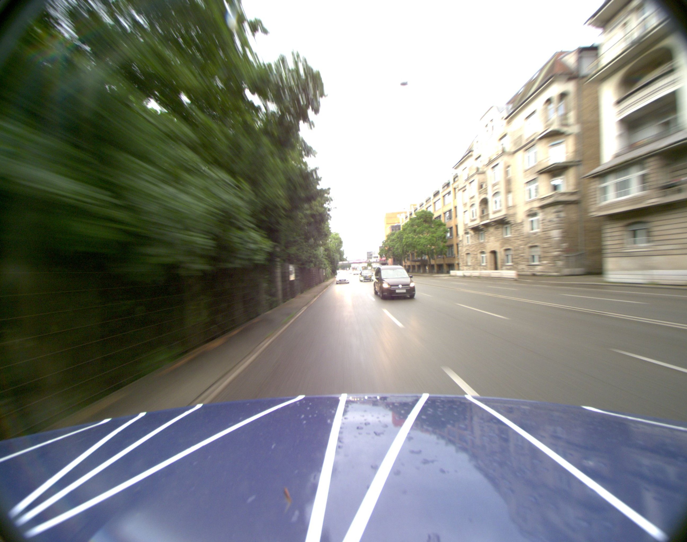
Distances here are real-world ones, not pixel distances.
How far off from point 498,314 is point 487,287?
35.1 feet

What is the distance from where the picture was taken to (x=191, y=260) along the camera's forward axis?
142 inches

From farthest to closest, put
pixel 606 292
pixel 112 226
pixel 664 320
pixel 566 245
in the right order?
pixel 566 245, pixel 606 292, pixel 664 320, pixel 112 226

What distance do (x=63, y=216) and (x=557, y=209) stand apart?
29.8m

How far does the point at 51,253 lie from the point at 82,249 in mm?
279

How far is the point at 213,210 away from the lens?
160 inches

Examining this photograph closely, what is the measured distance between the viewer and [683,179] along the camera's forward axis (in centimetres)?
1367

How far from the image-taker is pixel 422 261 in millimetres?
75747

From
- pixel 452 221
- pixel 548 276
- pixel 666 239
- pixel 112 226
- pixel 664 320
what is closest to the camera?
pixel 112 226

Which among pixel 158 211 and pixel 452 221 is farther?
pixel 452 221

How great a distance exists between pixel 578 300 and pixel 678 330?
5031mm

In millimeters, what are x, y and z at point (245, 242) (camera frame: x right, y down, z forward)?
(-2091, -654, 5084)

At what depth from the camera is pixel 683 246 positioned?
13825 millimetres

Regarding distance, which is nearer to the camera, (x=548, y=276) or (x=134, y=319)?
(x=134, y=319)

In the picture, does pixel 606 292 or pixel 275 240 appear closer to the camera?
pixel 275 240

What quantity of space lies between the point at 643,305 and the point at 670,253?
35.8 feet

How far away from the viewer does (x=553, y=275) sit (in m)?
22.7

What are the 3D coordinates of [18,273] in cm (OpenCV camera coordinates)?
(-282, 0, 209)

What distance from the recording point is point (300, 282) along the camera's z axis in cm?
1624

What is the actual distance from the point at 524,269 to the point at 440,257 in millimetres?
35650

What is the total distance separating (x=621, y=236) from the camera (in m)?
16.9

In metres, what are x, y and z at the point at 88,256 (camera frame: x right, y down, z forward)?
(-2.58, -0.18, 2.43)

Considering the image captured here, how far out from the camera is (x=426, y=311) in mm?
9302
